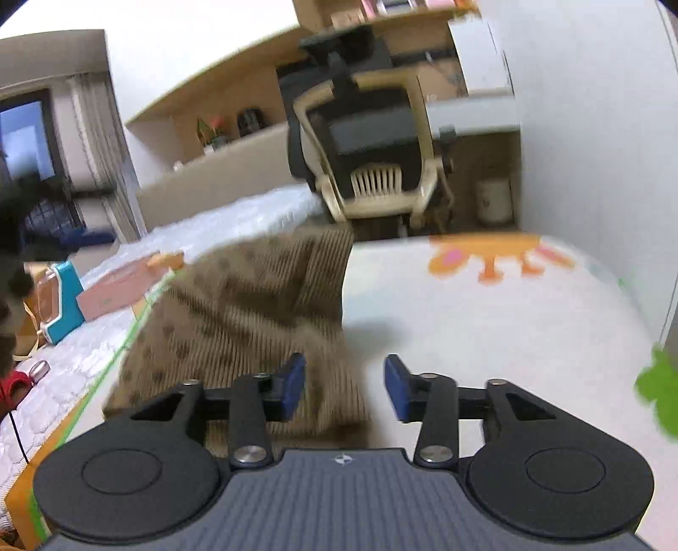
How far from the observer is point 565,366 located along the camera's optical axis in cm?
18.2

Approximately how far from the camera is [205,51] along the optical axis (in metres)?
1.297

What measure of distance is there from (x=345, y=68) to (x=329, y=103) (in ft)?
0.506

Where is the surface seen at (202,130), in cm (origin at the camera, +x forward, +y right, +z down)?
(172.7, -93.0, -104.1)

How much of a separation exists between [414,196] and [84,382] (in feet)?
3.440

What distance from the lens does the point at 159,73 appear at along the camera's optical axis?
1418 mm

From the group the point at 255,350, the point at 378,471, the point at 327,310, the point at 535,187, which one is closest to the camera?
the point at 378,471

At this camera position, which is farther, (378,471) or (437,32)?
(437,32)

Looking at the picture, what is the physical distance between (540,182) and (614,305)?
44.65 inches

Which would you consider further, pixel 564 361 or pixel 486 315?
pixel 486 315

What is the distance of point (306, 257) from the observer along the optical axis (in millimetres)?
233

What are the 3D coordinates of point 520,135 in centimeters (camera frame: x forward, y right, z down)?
(119.9, 83.0, -73.3)

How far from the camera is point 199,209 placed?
174.0 cm

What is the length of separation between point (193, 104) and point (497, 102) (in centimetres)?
206.5

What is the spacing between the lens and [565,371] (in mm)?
178

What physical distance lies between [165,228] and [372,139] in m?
1.395

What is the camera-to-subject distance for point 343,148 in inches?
42.59

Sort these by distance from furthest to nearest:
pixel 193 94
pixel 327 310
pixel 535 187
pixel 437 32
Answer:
pixel 193 94 > pixel 437 32 > pixel 535 187 > pixel 327 310

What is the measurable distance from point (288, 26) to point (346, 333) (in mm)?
1635

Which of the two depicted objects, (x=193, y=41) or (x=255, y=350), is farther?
(x=193, y=41)

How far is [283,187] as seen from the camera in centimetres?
152.5

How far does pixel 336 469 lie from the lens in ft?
0.170

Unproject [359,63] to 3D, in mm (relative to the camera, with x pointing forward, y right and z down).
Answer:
(853, 50, -753)
